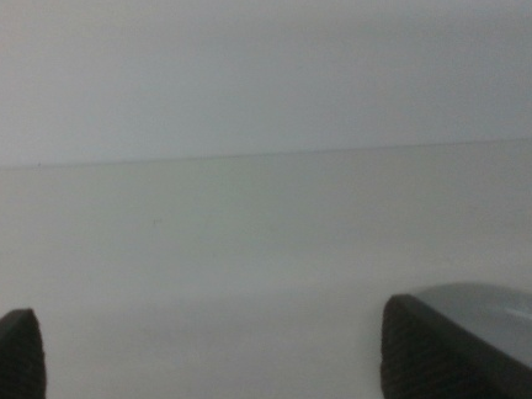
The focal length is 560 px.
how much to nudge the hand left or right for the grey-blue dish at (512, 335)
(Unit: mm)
233 millimeters to the right

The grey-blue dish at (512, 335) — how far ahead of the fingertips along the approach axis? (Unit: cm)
around 25.3 centimeters

